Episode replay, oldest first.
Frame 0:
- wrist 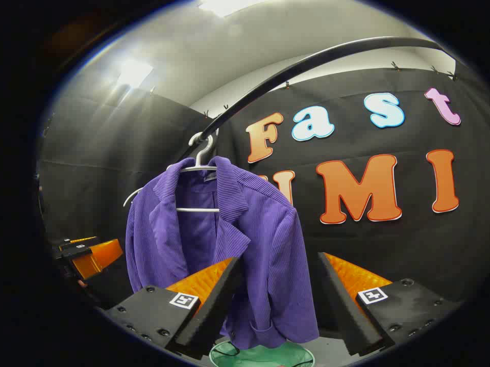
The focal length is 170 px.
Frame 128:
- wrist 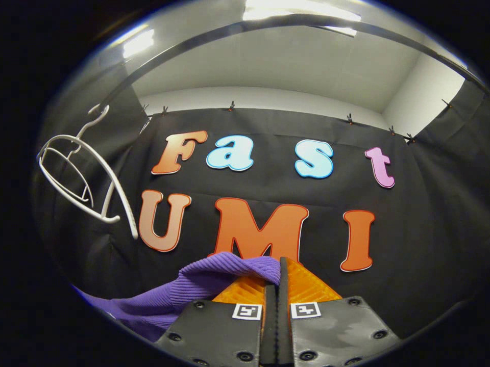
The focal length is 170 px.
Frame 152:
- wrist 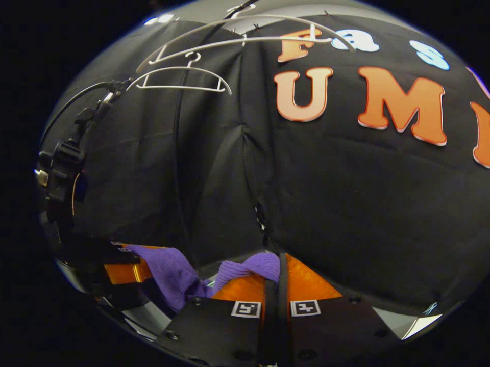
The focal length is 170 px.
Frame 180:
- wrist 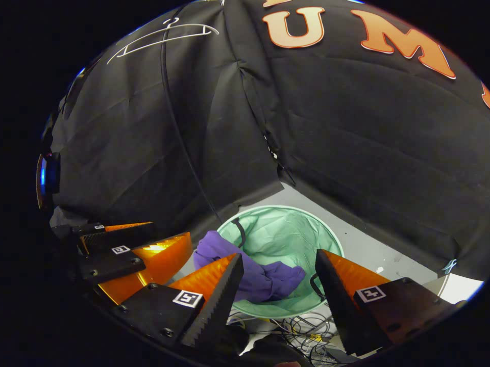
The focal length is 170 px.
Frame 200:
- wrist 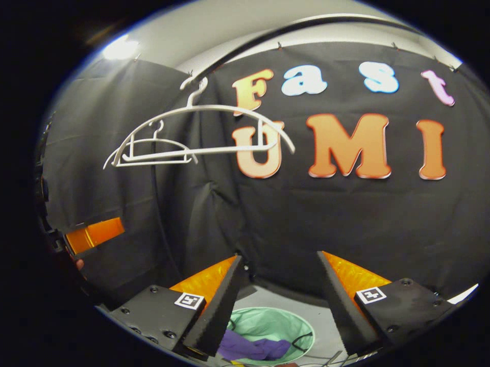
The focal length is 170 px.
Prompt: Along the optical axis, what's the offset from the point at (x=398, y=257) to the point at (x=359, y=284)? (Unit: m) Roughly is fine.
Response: -0.36 m.

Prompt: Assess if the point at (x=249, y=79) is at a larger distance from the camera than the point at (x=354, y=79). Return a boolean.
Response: True

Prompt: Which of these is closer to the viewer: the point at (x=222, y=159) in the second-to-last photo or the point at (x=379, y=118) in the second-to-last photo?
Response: The point at (x=379, y=118) in the second-to-last photo.

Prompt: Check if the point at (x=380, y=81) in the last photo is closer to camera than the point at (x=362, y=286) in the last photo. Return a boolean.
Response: False

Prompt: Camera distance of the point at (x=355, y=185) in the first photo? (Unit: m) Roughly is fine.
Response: 0.61 m.

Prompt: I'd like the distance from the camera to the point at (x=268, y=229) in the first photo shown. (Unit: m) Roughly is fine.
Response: 0.28 m.

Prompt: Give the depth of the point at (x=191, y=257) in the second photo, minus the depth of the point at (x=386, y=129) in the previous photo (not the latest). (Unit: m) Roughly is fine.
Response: 0.22 m.

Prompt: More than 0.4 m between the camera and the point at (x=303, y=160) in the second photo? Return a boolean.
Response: True

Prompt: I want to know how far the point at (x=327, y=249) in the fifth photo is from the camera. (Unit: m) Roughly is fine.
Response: 0.69 m.

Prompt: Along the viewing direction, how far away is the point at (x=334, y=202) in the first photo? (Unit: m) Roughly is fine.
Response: 0.67 m.

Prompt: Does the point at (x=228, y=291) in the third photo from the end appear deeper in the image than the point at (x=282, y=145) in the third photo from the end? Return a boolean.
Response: False

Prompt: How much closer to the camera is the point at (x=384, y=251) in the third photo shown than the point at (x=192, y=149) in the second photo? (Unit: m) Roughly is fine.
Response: 0.51 m.

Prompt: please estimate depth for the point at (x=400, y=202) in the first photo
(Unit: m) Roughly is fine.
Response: 0.44 m.

